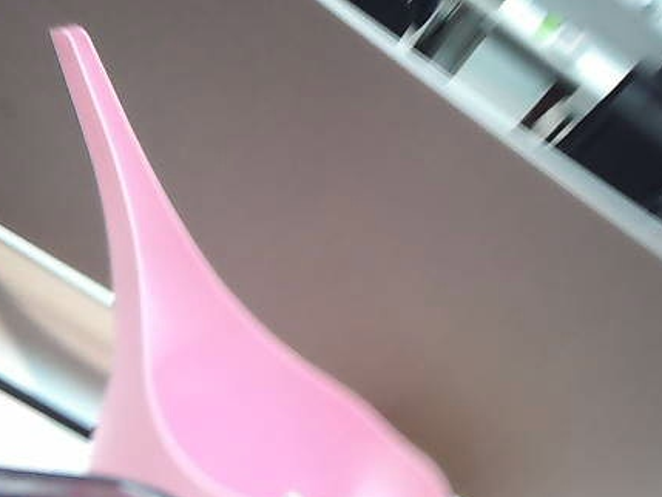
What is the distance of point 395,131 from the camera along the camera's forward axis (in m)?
0.491

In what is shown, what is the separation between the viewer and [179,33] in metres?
0.485

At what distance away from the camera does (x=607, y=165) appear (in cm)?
257.0

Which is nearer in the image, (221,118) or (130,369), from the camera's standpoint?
(130,369)

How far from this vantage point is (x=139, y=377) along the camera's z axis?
1.153 ft

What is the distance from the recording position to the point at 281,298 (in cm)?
58.2

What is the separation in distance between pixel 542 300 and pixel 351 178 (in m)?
0.171

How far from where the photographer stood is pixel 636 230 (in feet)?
1.630

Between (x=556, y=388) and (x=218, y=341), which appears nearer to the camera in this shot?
(x=218, y=341)

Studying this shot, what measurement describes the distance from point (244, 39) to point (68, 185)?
20.2 cm

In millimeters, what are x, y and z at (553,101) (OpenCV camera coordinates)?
(1117, -738, 3639)

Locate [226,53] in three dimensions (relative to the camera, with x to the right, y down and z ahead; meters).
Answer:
(-0.072, -0.132, 0.486)

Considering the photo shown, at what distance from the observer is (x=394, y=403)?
61.8cm

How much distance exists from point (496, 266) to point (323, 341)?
16.3 cm

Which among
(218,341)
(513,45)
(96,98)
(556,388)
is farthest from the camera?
(513,45)

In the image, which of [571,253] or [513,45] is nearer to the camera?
[571,253]

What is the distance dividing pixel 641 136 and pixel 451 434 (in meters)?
2.183

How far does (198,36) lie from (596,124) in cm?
228.6

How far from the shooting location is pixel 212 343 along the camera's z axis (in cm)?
41.7

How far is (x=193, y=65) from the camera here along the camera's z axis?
0.495m

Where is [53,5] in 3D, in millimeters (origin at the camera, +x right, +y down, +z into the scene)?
(-192, -167, 492)

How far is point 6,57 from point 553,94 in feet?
11.337

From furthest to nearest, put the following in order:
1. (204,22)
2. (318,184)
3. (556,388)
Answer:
(556,388) → (318,184) → (204,22)
